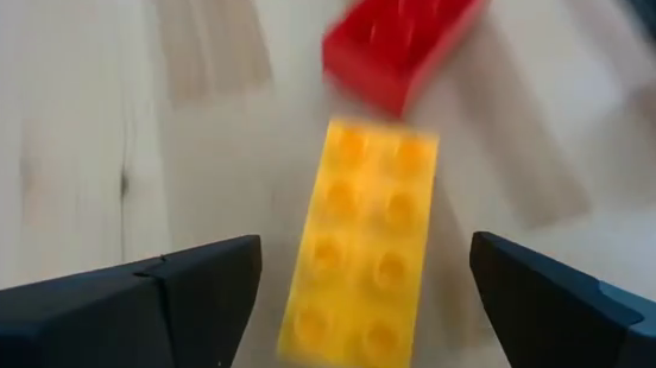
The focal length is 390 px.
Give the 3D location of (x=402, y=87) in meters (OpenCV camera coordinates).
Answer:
(0.023, -0.029, 0.117)

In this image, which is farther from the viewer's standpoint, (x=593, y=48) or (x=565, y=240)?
(x=593, y=48)

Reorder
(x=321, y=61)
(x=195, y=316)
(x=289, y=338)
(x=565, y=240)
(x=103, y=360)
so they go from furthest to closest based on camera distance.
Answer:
1. (x=321, y=61)
2. (x=565, y=240)
3. (x=289, y=338)
4. (x=195, y=316)
5. (x=103, y=360)

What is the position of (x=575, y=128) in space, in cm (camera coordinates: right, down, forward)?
(8.6, -1.9, 13.1)

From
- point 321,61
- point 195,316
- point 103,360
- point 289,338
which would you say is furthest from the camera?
point 321,61

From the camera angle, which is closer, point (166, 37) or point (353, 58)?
point (353, 58)

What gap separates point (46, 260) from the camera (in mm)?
117

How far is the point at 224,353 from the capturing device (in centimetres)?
8.1

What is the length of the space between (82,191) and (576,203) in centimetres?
16.0

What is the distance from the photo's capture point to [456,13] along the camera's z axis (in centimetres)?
12.1

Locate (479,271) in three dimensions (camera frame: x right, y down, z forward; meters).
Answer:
(0.040, 0.023, 0.101)

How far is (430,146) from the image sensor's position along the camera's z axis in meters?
0.105

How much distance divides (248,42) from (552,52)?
0.115 meters

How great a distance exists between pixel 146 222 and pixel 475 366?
106 millimetres

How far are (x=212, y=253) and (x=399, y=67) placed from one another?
7.5cm

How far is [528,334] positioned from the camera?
8.0 centimetres

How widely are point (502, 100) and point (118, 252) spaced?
0.451 feet

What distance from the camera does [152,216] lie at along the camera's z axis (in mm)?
122

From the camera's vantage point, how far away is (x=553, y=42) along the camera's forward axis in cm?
14.5

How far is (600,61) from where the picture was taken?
142 mm

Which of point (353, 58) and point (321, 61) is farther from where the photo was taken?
point (321, 61)

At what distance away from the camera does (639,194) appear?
4.83 inches

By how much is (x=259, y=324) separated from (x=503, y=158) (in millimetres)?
94
